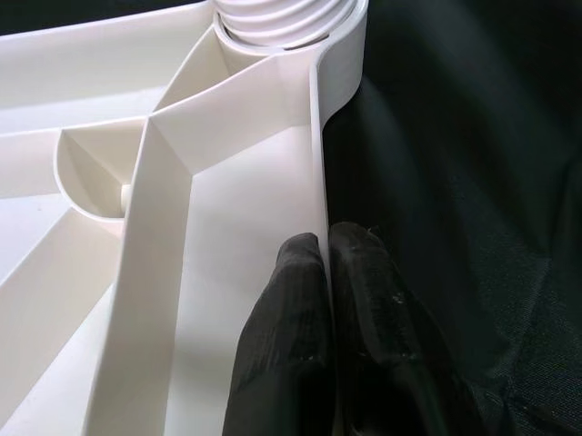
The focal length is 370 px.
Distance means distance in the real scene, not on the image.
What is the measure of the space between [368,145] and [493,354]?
0.283 ft

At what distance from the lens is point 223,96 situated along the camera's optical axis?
0.469 ft

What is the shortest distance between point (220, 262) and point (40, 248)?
65 mm

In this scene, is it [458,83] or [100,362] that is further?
[458,83]

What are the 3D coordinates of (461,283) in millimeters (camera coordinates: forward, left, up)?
(115, -52, -21)

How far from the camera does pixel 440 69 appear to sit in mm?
161

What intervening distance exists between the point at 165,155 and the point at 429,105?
110mm

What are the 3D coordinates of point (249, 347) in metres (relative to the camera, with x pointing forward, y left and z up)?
(0.064, 0.008, -0.022)

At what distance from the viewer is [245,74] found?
0.455 feet

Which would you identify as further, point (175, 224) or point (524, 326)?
point (175, 224)

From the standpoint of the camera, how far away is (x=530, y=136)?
13.7 cm

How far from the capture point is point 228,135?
0.155m

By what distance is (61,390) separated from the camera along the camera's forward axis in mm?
124

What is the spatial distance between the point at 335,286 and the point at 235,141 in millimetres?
101

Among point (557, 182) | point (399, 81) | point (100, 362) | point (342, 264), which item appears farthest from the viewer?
point (399, 81)

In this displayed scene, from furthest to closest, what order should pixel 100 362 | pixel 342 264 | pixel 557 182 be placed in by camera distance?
pixel 557 182 > pixel 100 362 > pixel 342 264

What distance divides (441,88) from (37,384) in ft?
0.630

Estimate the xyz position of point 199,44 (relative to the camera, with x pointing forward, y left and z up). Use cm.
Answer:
(16.0, 4.1, 7.6)

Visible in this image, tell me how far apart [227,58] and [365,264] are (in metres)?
0.125

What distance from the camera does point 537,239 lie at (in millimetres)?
117

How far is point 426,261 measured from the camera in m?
0.121

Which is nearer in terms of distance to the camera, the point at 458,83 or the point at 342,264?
the point at 342,264

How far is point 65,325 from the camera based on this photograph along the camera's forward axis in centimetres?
13.2
